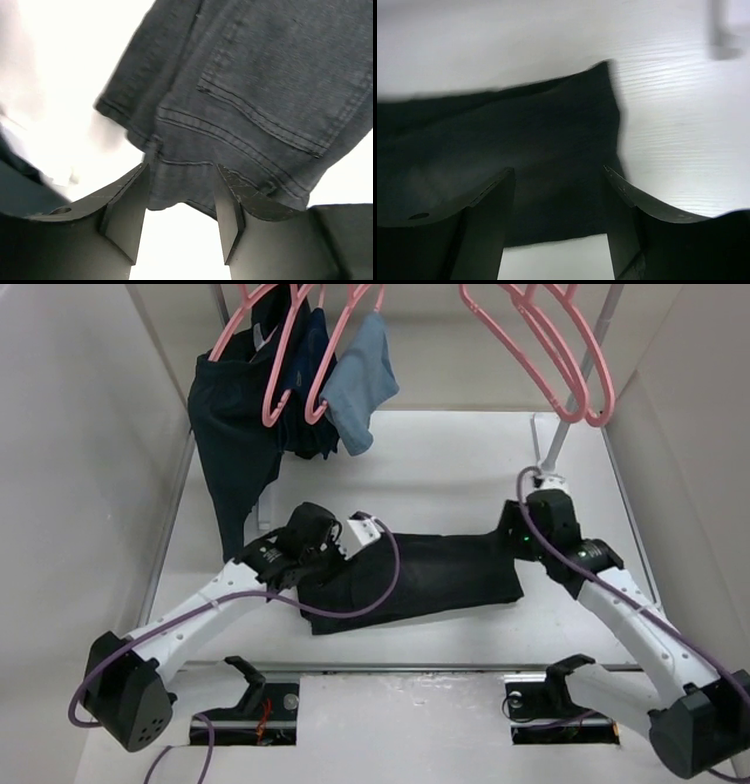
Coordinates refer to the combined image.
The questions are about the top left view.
What's the spacing between the jaw tips and the back pocket at pixel (262, 110)?
Answer:
roughly 8.7 cm
